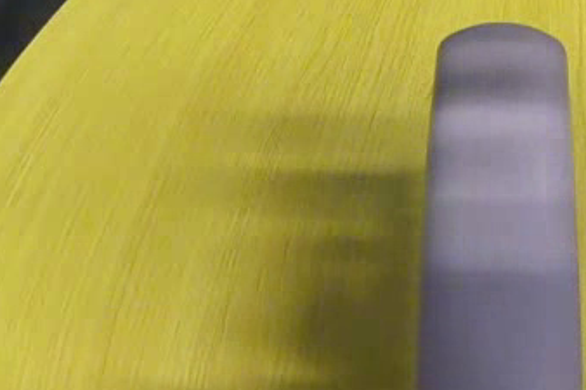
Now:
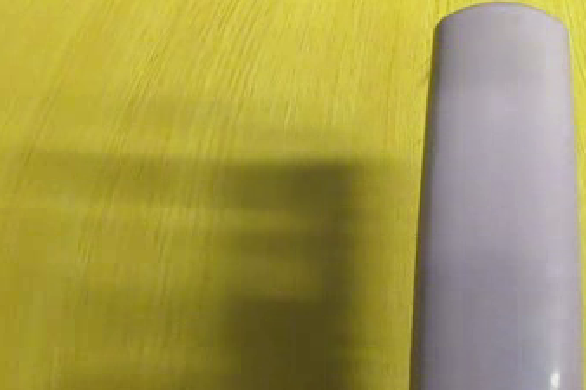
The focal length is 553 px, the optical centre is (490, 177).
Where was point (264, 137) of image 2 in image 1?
hidden
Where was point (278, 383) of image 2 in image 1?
hidden
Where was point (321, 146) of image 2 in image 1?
hidden
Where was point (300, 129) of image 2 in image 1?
hidden
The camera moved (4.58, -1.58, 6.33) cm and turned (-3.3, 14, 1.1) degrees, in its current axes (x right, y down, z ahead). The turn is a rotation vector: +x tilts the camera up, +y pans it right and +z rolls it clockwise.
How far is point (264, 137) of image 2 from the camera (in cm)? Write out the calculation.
In image 1: hidden, so can't triangulate
Depth by eye ~ 27.1 cm
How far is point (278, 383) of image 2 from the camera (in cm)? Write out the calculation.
In image 1: hidden, so can't triangulate
Depth by eye ~ 20.8 cm
